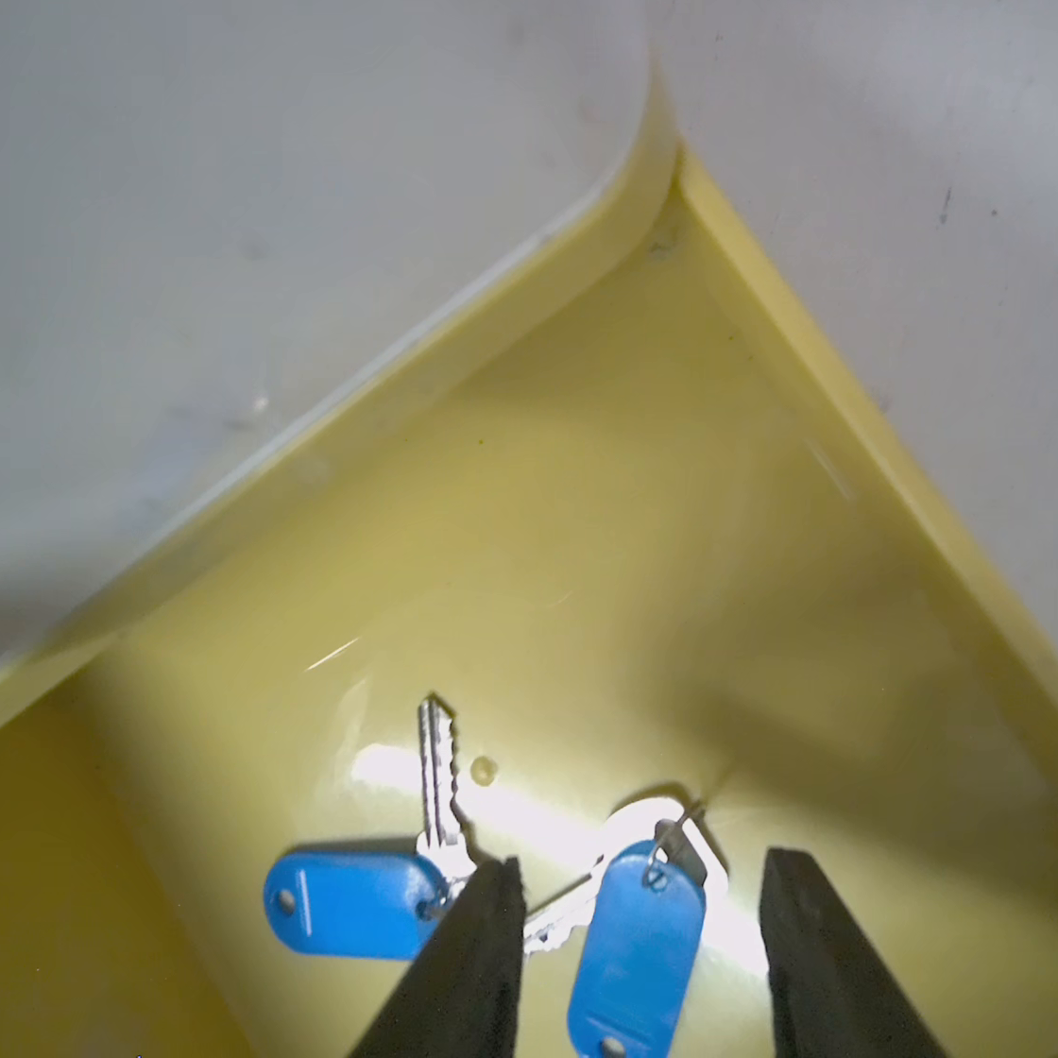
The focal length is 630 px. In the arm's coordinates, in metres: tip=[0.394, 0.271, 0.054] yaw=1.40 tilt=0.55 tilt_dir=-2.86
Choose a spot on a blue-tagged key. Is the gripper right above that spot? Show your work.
Blue-tagged key: at (639, 953)
Going straight down, the gripper lands at: (643, 777)
Error right in the image ≈ -0.001 m
Error up in the image ≈ -0.035 m
Image right, in the arm's axes = (cos(yaw), sin(yaw)) = (cos(1.40), sin(1.40)) = (0.170, 0.985)
Image up, in the arm's axes = (-sin(yaw), cos(yaw)) = (-0.985, 0.170)
Move = error right * image right + error up * image up = -0.001 * (0.170, 0.985) + (-0.035) * (-0.985, 0.170) = (0.034, -0.007) m
Goal = tip + move = (0.394, 0.271) + (0.034, -0.007) = (0.428, 0.264) m
Distance to move = sqrt(0.034^2 + (-0.007)^2) = 0.035 m
Lined up (within 0.02 m)? 0.035 >= 0.02, so no
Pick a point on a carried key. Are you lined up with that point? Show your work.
Carried key: at (349, 902)
Going straight down, the gripper lands at: (643, 777)
Error right in the image ≈ -0.066 m
Error up in the image ≈ -0.033 m
Image right, in the arm's axes = (cos(yaw), sin(yaw)) = (cos(1.40), sin(1.40)) = (0.170, 0.985)
Image up, in the arm's axes = (-sin(yaw), cos(yaw)) = (-0.985, 0.170)
Move = error right * image right + error up * image up = -0.066 * (0.170, 0.985) + (-0.033) * (-0.985, 0.170) = (0.021, -0.071) m
Goal = tip + move = (0.394, 0.271) + (0.021, -0.071) = (0.415, 0.200) m
Distance to move = sqrt(0.021^2 + (-0.071)^2) = 0.074 m
Lined up (within 0.02 m)? 0.074 >= 0.02, so no
